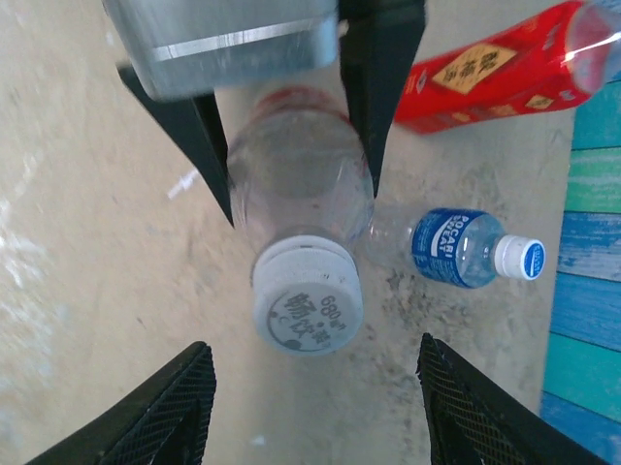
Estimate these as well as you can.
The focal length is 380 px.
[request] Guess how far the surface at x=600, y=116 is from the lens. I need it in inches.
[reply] 21.8 inches
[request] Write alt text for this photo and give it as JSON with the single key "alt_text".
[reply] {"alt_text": "Robot gripper around a white-capped clear bottle, with a blue-labelled bottle and a red-wrapped item lying nearby on a worn brown surface"}
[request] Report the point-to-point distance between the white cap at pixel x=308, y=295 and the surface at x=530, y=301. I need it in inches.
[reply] 21.9 inches
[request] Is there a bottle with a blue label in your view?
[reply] Yes, there is a bottle with a blue label.
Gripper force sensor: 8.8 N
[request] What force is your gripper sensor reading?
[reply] 8.8 N
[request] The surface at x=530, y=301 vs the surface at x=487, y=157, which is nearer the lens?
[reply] the surface at x=487, y=157
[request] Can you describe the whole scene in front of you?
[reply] My gripper's dark fingers are around a clear bottle with a white cap, seen from above over a worn, light brown surface. Beside it lie a small clear bottle with a blue label and a larger item with a red wrapper. Along the right edge there are strips of blue and teal.
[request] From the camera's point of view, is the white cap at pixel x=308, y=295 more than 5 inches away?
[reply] no
